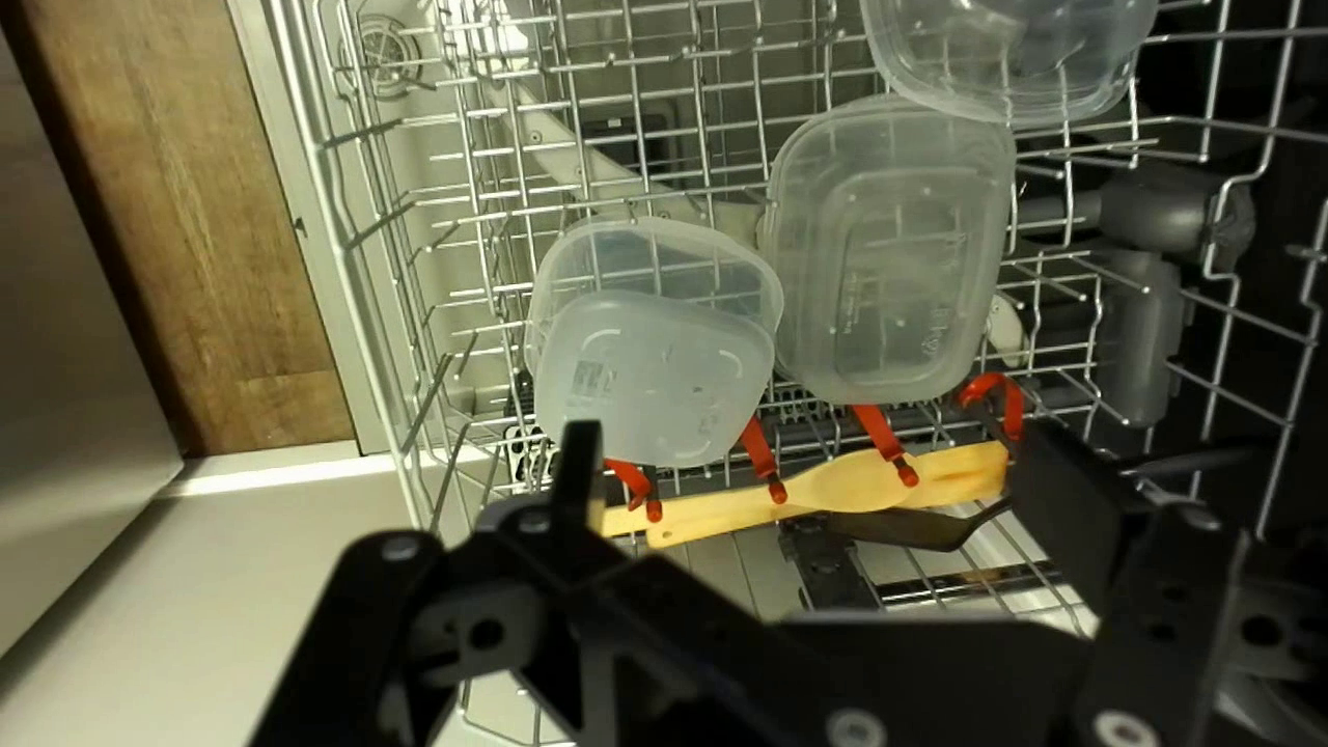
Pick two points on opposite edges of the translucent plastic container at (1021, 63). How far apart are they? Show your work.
Real size ≈ 15.0 cm
Edges: (876, 63), (1133, 63)
Size in the image = 1133 − 876 = 257 px
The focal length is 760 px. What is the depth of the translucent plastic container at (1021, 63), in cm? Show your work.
Distance = focal length × real size / size in the image = 760 × 15.0 / 257 = 44.4 cm
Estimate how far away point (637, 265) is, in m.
0.48
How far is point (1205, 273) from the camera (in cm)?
49.0
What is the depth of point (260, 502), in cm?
100.9
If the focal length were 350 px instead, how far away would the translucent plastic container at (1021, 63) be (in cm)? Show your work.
Distance = focal length × real size / size in the image = 350 × 15.0 / 257 = 20.4 cm
